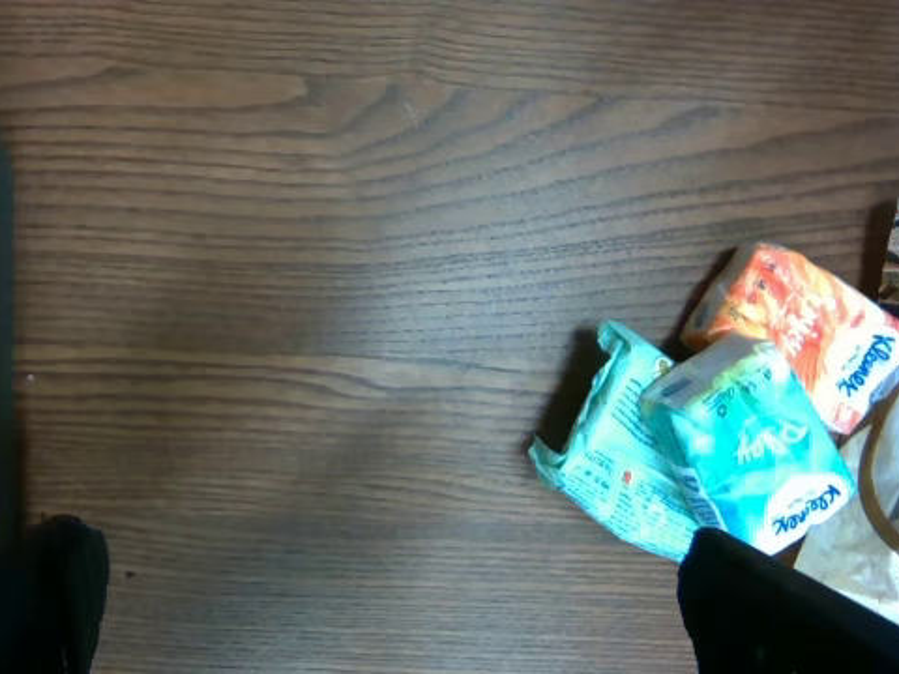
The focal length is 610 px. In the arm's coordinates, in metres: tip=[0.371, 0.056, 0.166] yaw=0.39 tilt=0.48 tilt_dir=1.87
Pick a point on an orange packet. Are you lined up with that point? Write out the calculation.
Orange packet: pixel (780, 300)
Spot straight below the gripper: (366, 422)
Error right in the image ≈ 0.171 m
Error up in the image ≈ 0.055 m
Image right, in the arm's axes = (cos(yaw), sin(yaw)) = (cos(0.39), sin(0.39)) = (0.925, 0.380)
Image up, in the arm's axes = (-sin(yaw), cos(yaw)) = (-0.380, 0.925)
Move = error right · image right + error up · image up = 0.171 · (0.925, 0.380) + 0.055 · (-0.380, 0.925) = (0.137, 0.116) m
Target = tip + move = (0.371, 0.056) + (0.137, 0.116) = (0.508, 0.172) m
Distance to move = √(0.137² + 0.116²) = 0.180 m
Lined up (within 0.02 m)? 0.180 ≥ 0.02, so no
